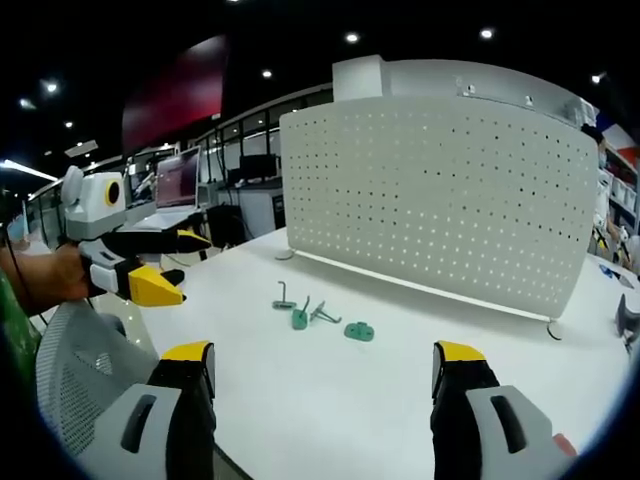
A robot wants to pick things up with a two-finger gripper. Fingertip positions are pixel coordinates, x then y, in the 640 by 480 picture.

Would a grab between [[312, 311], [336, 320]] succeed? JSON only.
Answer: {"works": true}

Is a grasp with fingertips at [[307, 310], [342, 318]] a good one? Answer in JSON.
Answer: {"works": true}

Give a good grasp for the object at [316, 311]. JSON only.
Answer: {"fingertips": [[315, 305], [321, 325]]}

